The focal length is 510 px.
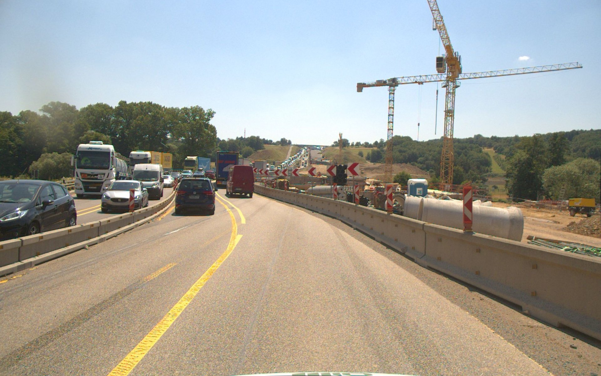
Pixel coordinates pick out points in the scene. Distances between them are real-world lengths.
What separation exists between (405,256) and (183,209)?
1347 cm

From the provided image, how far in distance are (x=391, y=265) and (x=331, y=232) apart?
669cm

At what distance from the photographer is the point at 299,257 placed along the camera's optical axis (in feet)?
35.2

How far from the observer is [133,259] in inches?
398

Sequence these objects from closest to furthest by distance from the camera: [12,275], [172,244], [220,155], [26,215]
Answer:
1. [12,275]
2. [26,215]
3. [172,244]
4. [220,155]

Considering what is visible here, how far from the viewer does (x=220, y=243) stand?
502 inches

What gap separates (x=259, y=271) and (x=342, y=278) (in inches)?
60.1

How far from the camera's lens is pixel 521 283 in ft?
21.8

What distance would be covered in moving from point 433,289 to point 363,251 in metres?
4.20

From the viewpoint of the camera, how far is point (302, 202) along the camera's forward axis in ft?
104

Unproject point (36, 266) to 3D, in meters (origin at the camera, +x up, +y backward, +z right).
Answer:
(-1.36, -8.87, -4.73)

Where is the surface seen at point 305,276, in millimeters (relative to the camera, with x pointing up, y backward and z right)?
(-1476, -8549, 0)

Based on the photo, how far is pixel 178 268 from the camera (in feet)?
29.9

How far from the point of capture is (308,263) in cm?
998

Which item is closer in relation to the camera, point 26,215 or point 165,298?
point 165,298

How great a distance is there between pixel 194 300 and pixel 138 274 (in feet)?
6.92

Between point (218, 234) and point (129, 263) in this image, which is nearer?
point (129, 263)

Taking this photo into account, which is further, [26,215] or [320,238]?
[320,238]

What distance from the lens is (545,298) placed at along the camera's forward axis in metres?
6.11

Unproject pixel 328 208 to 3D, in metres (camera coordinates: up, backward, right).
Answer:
(-1.09, -24.56, 1.11)

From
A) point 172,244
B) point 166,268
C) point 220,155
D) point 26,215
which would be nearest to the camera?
point 166,268

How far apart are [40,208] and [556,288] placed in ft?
35.4

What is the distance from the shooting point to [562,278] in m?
5.83
